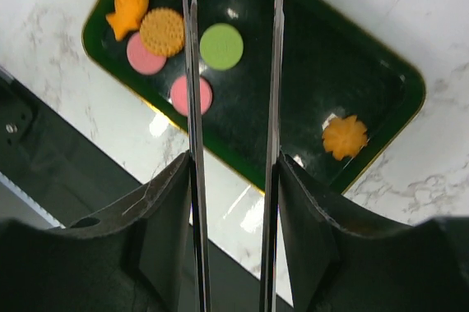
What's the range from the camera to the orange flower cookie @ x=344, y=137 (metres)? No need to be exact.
about 0.31 metres
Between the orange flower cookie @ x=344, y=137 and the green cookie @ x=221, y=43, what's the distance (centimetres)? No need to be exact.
about 15 centimetres
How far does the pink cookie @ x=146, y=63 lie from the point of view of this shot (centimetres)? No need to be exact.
about 34 centimetres
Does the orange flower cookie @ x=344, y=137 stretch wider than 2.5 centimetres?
yes
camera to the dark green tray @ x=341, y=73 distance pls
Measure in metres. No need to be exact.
about 0.31 metres
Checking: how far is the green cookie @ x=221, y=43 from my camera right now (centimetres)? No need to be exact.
about 32 centimetres
